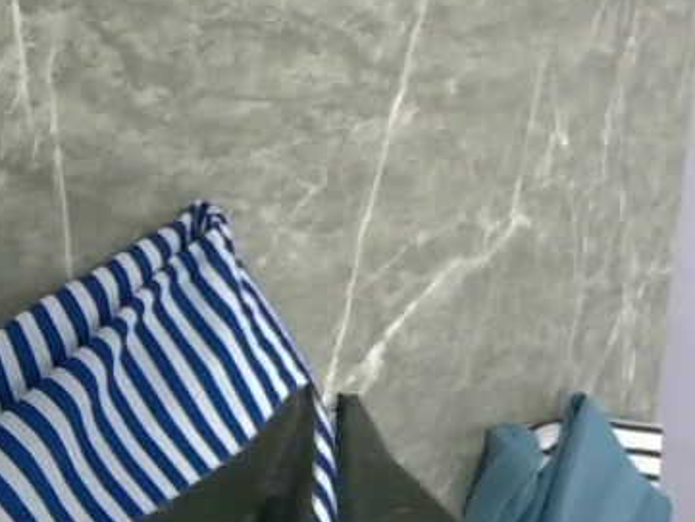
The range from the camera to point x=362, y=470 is 0.100m.
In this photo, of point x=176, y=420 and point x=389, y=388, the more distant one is point x=389, y=388.
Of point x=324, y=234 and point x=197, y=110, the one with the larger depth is point x=324, y=234.
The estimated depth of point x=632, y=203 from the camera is 0.559m.
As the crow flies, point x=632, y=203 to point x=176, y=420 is 0.412m.
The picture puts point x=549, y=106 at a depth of 0.461m.
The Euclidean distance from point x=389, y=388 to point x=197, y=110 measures 0.168m.
